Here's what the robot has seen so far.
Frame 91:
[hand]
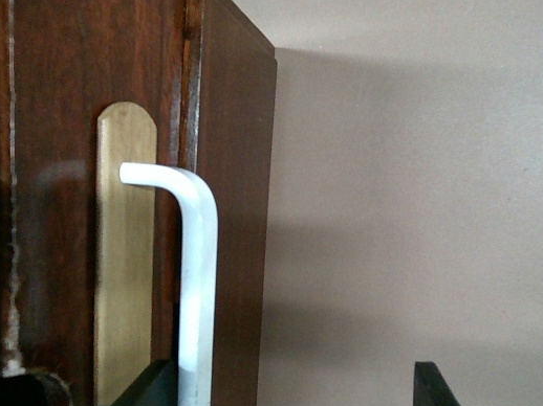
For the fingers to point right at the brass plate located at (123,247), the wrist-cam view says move up.
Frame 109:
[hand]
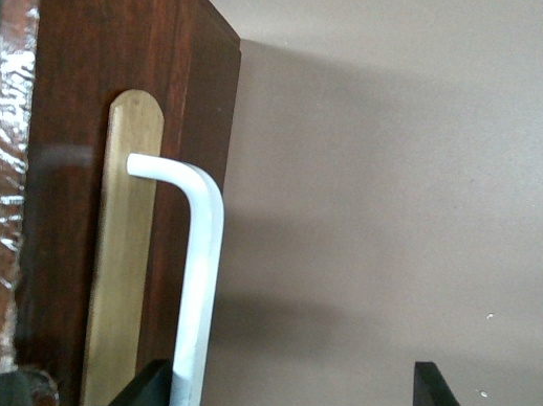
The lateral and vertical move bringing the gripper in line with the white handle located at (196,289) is 0.031m left and 0.044m up.
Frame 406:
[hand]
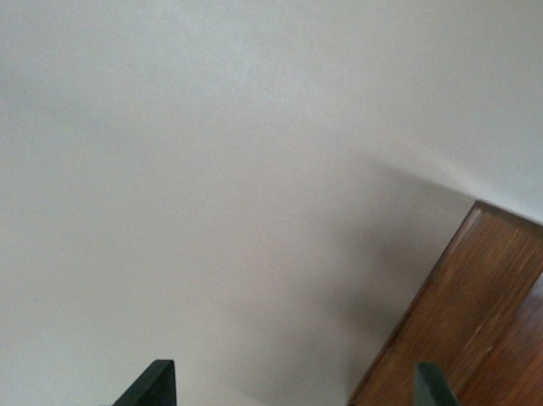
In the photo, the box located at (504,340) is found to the right of the gripper.
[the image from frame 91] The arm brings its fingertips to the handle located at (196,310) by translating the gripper 0.032m left, 0.037m up and 0.023m back.
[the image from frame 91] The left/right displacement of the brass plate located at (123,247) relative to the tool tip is 0.059m left.
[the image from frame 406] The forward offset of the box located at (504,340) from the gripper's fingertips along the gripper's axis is 0.173m.
